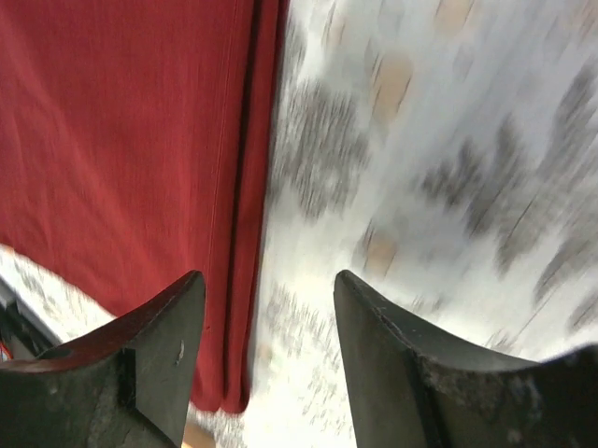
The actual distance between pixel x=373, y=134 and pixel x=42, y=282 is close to 32.0 cm.
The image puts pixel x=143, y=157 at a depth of 19.4 cm.
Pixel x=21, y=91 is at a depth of 23.5 cm.
